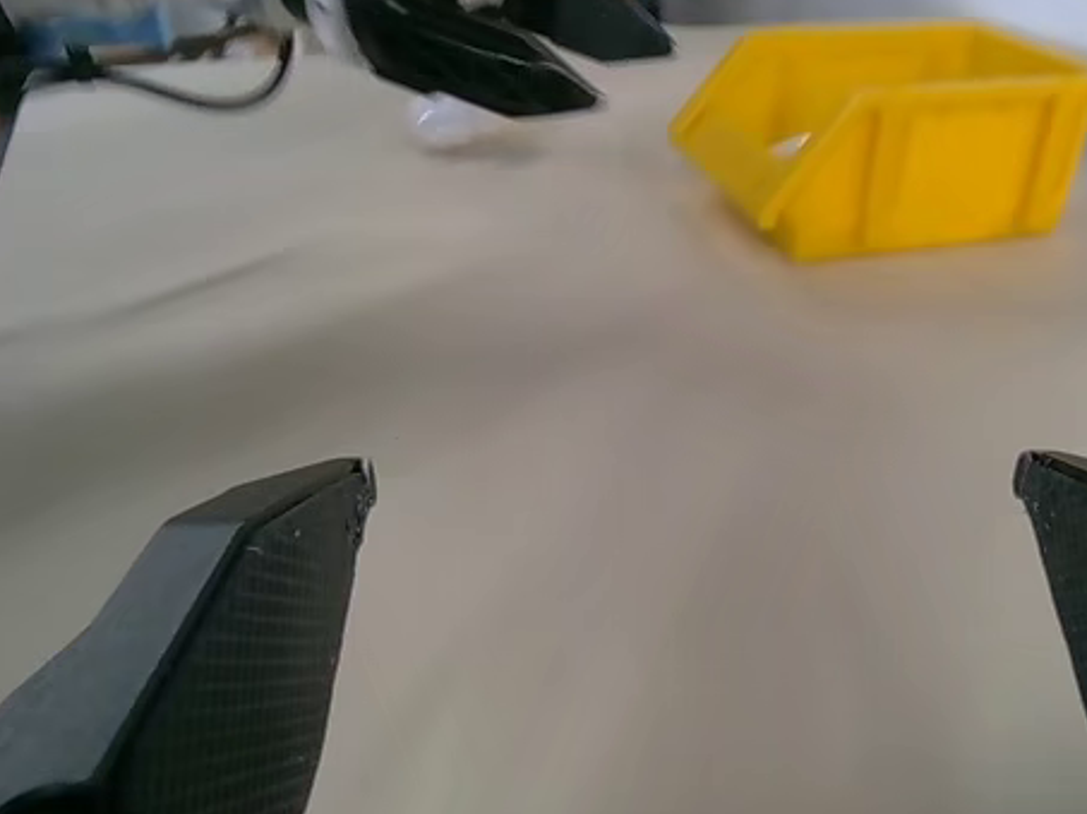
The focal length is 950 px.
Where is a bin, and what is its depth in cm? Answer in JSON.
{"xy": [862, 140], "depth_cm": 41.0}
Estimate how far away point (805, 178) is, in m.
0.411
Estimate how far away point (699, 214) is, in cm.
48.4
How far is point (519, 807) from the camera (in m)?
0.199
